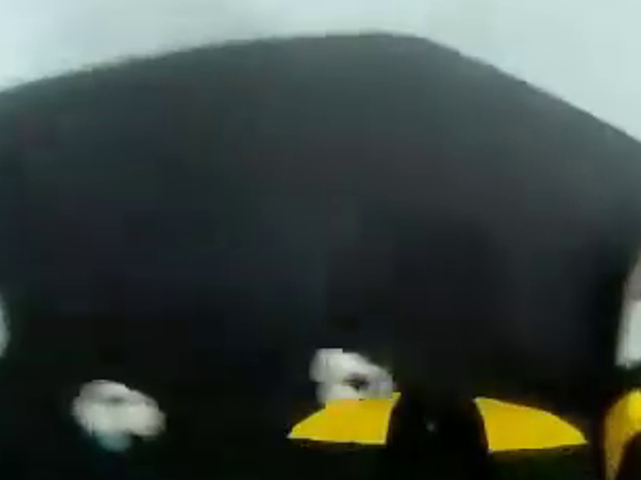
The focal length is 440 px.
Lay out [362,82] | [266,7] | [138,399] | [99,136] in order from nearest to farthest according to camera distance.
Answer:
[138,399] → [99,136] → [362,82] → [266,7]

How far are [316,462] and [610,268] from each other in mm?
265

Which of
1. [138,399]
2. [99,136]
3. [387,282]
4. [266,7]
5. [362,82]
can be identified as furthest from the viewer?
[266,7]

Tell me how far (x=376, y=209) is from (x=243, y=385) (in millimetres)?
149

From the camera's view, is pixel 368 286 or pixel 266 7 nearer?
pixel 368 286

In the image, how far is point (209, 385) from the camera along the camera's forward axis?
171 millimetres

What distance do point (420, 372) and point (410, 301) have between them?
4.4cm

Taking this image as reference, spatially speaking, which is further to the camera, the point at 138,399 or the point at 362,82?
the point at 362,82

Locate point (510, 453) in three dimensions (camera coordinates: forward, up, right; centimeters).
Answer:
(7.5, -4.4, 3.5)

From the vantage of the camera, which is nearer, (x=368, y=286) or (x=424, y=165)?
(x=368, y=286)

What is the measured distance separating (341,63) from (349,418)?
18.92 inches

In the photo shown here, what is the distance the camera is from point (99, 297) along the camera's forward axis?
0.642 ft

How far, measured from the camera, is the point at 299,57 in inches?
19.80

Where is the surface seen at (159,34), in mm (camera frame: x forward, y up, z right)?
(483, 240, -214)

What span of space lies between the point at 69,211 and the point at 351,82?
0.328 metres

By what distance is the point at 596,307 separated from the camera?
0.733 ft

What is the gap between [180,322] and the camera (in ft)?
0.635

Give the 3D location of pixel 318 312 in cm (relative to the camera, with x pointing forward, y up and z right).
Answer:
(20.9, -3.4, -0.2)

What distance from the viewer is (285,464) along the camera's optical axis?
0.078 m

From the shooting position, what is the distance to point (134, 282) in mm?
206

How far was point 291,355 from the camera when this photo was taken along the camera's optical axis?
187 millimetres

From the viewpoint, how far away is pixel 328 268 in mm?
233

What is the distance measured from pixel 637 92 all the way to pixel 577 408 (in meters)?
0.541
